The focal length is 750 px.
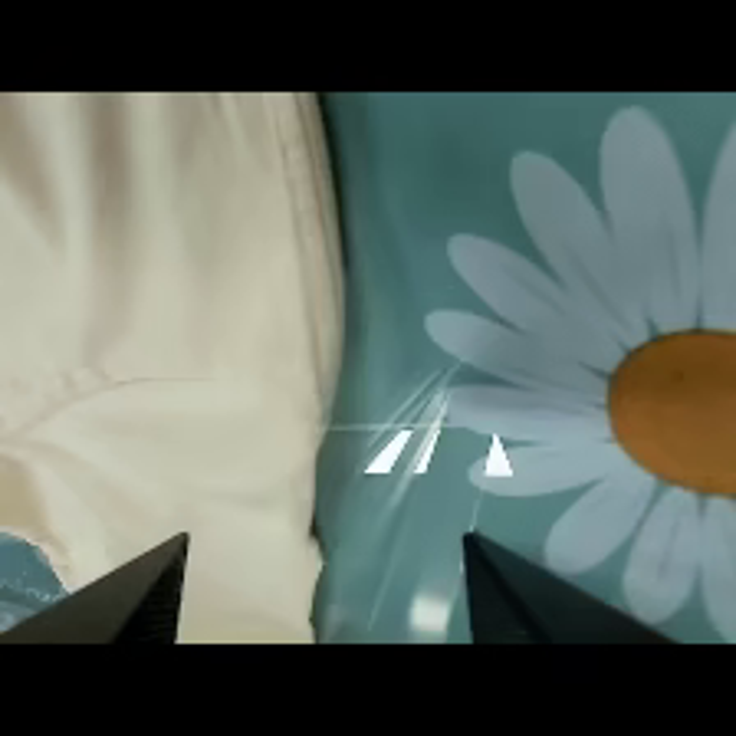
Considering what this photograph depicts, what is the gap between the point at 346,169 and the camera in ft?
0.605

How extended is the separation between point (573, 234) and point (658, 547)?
89 mm

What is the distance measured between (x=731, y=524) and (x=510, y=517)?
0.193 feet

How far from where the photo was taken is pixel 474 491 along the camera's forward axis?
8.84 inches

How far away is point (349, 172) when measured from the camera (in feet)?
0.605

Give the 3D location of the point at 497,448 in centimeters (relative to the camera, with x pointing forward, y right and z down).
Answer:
(21.0, 5.0, 1.1)

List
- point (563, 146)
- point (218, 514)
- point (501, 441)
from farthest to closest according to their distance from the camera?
1. point (218, 514)
2. point (501, 441)
3. point (563, 146)

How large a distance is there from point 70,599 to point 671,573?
0.501ft

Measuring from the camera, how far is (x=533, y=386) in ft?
0.626

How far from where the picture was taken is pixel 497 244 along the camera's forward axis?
0.570 feet

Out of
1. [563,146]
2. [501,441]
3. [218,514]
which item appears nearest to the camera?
[563,146]

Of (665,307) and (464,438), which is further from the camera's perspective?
(464,438)

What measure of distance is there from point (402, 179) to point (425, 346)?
0.151ft

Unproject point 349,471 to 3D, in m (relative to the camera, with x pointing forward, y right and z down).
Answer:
(0.252, 0.010, 0.021)

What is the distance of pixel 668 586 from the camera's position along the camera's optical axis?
0.673 ft

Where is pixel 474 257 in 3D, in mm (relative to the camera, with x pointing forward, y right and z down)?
(179, 37, -36)

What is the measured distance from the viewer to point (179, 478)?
308 mm

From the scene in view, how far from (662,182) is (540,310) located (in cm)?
4.0

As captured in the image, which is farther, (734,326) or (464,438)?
(464,438)

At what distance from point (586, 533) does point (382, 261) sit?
3.73 inches

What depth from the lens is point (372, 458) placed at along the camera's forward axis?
0.792ft

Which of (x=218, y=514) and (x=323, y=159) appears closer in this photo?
(x=323, y=159)

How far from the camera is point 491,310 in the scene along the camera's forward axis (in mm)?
185
